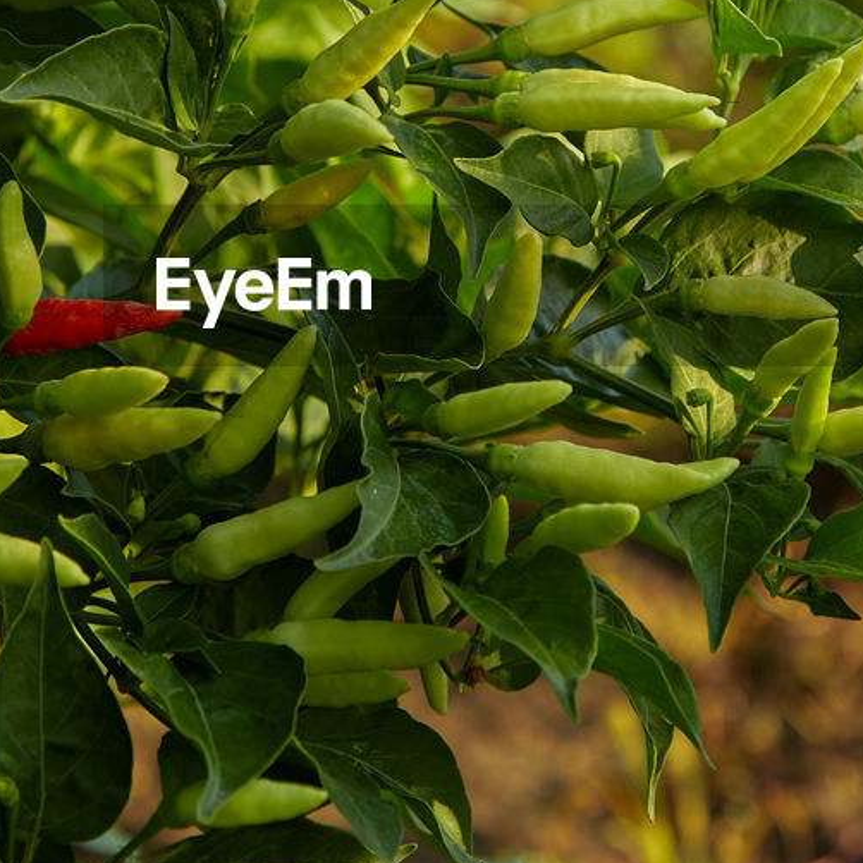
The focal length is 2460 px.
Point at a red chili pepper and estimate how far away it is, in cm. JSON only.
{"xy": [85, 325], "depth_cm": 46.4}
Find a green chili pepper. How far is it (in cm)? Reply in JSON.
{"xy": [604, 475], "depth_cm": 42.6}
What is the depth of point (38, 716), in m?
0.412
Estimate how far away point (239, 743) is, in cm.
40.1
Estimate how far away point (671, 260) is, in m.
0.462
